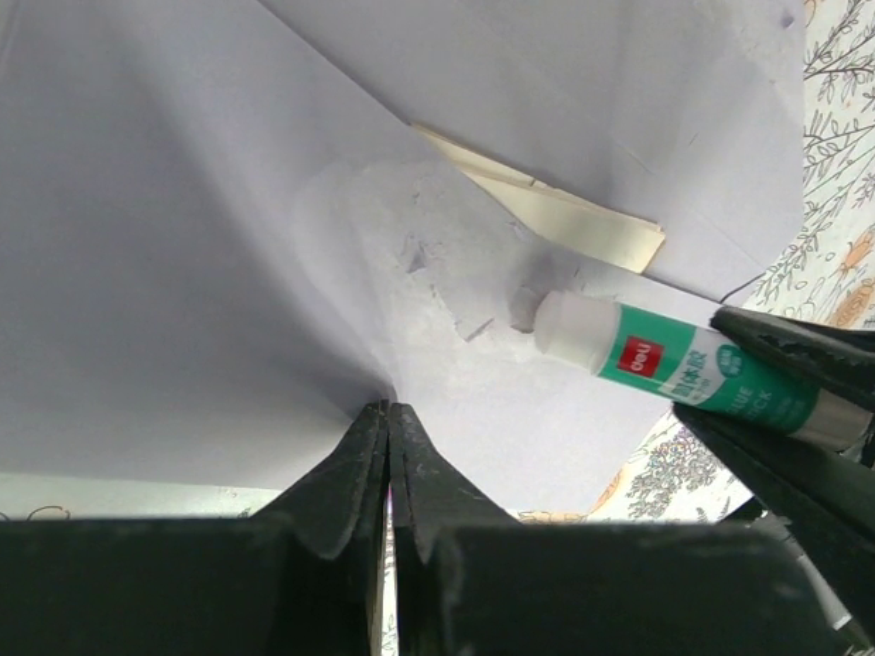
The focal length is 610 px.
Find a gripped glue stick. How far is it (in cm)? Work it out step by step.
Location: (655, 354)
Endpoints: (692, 405), (714, 331)
Size in pixels = √((714 - 692)² + (405 - 331)²) = 77 px
Physical size ≈ 1.9 cm
Distance from the camera = focal length × physical size / size in pixels = 610 × 1.9 / 77 = 15.1 cm
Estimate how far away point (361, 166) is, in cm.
11.4
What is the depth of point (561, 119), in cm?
13.2
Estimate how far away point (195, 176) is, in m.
0.100
